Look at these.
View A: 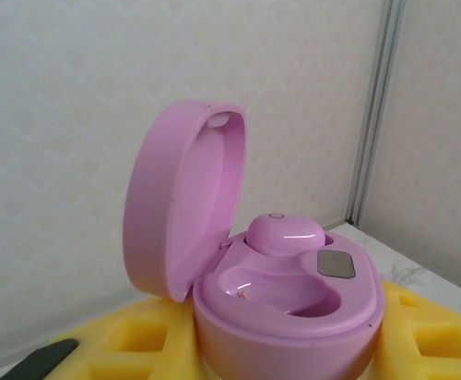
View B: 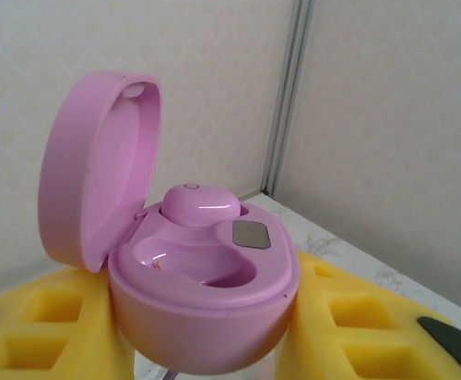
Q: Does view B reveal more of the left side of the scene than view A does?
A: No.
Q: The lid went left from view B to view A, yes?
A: No.
